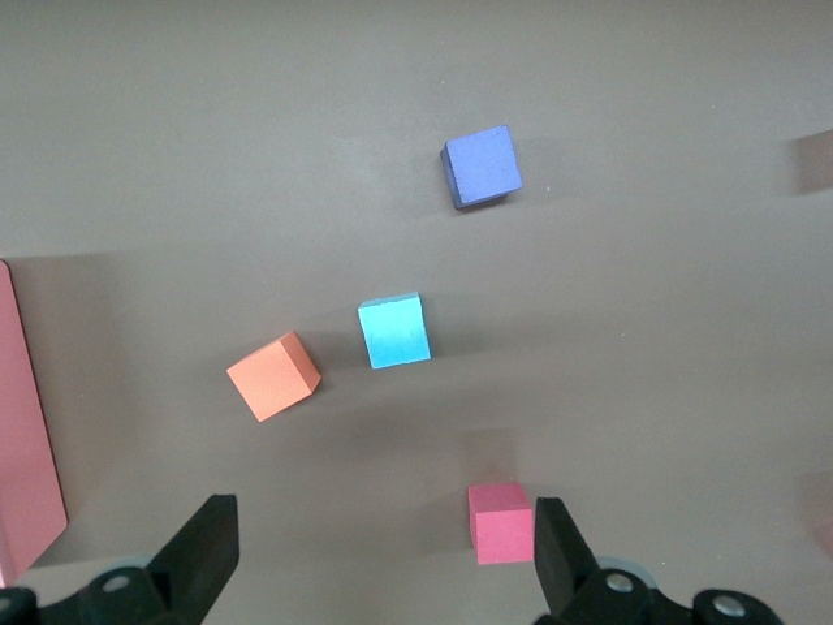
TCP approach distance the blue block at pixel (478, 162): 31.6 cm
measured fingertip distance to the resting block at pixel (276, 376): 34.2 cm
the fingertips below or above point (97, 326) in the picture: below
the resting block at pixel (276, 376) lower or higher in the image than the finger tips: higher
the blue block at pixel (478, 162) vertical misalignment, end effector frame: up by 17.9 cm
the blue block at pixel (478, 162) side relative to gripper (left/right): right
